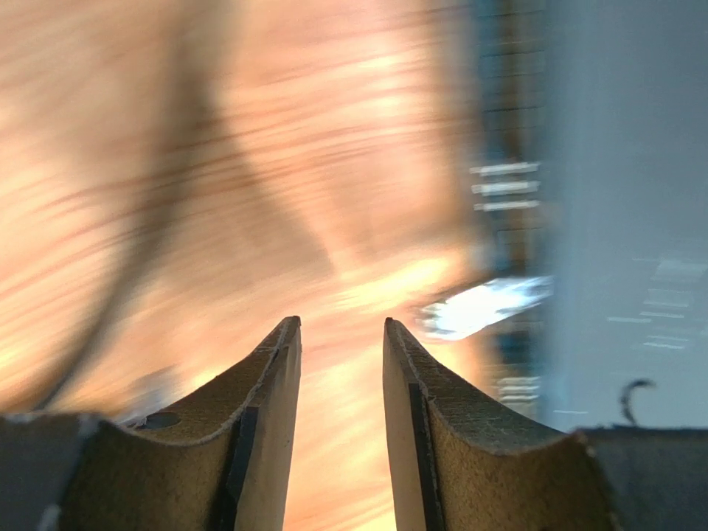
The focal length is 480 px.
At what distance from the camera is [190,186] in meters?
0.138

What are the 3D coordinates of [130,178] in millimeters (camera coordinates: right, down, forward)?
(-62, -24, 132)

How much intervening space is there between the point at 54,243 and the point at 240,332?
6.7 centimetres

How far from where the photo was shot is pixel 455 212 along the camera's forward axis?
16.9cm

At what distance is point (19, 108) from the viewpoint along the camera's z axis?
4.52 inches

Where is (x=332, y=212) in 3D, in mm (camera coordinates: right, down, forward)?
(-7, -17, 156)

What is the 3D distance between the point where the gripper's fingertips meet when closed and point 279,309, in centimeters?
3.4

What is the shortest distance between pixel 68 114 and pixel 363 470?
21.1 centimetres

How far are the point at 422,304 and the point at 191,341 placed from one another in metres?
0.089

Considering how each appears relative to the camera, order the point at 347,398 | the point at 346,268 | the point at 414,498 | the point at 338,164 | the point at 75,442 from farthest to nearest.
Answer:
1. the point at 347,398
2. the point at 346,268
3. the point at 338,164
4. the point at 414,498
5. the point at 75,442

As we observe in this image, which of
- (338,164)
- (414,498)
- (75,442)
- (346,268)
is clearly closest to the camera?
(75,442)

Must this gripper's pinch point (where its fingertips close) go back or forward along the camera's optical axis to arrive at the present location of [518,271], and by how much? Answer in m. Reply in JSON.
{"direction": "forward", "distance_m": 0.029}

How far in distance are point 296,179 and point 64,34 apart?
6.7cm

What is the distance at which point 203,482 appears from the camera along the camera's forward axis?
0.049m

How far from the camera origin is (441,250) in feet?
0.582

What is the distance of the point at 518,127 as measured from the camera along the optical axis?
14.6cm

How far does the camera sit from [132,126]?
4.89 inches

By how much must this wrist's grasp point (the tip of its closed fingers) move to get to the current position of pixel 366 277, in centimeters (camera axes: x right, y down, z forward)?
(0.8, -1.6, 2.6)

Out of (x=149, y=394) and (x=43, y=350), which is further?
(x=149, y=394)

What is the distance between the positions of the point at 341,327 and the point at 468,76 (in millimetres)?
100

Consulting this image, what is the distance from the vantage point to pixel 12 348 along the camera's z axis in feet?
0.500

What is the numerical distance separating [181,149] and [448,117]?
0.260 feet

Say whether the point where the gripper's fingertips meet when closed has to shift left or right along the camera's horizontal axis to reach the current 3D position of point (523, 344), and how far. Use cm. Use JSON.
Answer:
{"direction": "right", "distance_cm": 7.2}

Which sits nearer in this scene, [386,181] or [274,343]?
[274,343]

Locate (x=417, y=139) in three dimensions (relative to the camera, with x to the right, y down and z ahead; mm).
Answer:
(20, -39, 149)

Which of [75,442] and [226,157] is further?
[226,157]

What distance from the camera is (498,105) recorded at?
145 mm
